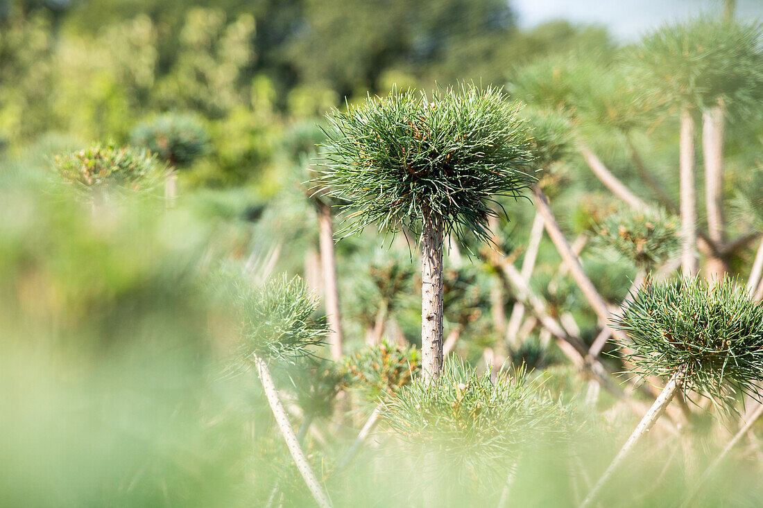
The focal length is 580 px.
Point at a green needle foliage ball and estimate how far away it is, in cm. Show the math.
Position in the image: (426, 158)
Endpoints: (324, 168), (528, 149)
Apparent size = sqrt((528 - 324)^2 + (168 - 149)^2) = 205 px
Real size ≈ 25.9 cm
Distance = focal length * real size / apparent size = 580 * 25.9 / 205 = 73.3 cm
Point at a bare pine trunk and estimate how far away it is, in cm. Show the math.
Position in the image: (714, 186)
Endpoints: (712, 107), (718, 281)
Apparent size = sqrt((718 - 712)^2 + (281 - 107)^2) = 174 px
Real size ≈ 39.4 cm
Distance = focal length * real size / apparent size = 580 * 39.4 / 174 = 131.3 cm
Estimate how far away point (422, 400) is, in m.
0.71
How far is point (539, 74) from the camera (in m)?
1.23
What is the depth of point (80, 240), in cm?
52.0
